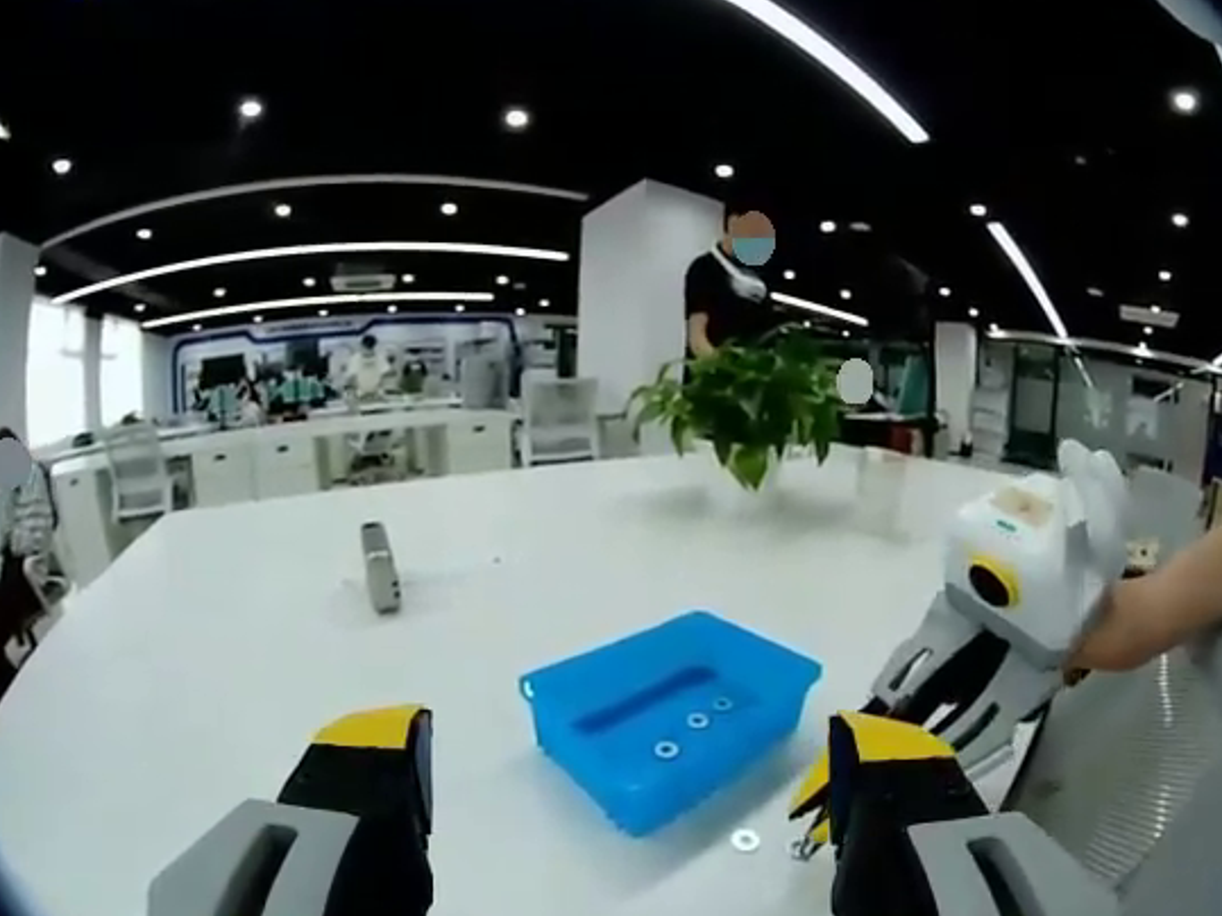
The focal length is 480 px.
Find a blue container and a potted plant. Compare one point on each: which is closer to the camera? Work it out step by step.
Blue container: pixel (651, 719), depth ≈ 30.9 cm
Potted plant: pixel (762, 397), depth ≈ 71.2 cm
Comparison: 30.9 < 71.2
Answer: blue container
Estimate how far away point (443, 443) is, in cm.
264.5
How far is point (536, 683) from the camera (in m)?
0.278
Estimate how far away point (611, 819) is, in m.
0.221
